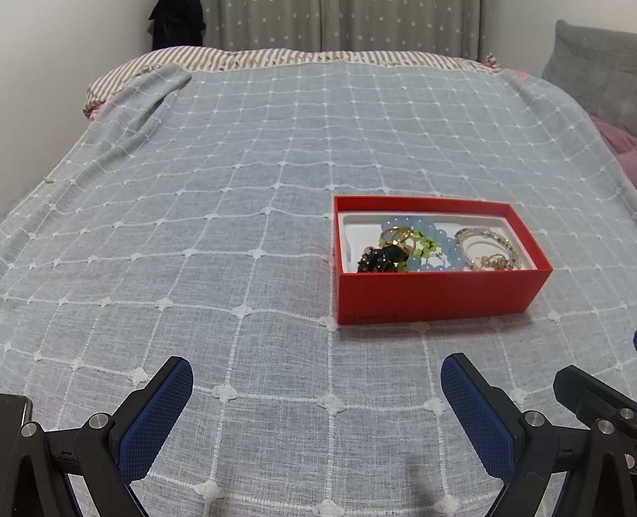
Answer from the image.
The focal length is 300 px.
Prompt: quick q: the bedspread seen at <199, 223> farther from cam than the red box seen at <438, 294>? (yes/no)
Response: Yes

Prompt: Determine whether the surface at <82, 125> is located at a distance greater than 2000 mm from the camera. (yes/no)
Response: No

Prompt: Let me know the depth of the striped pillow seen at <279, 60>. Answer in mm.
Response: 739

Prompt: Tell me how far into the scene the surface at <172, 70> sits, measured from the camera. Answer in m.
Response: 0.664

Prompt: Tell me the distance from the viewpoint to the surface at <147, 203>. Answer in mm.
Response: 370

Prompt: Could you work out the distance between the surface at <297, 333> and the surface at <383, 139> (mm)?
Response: 456

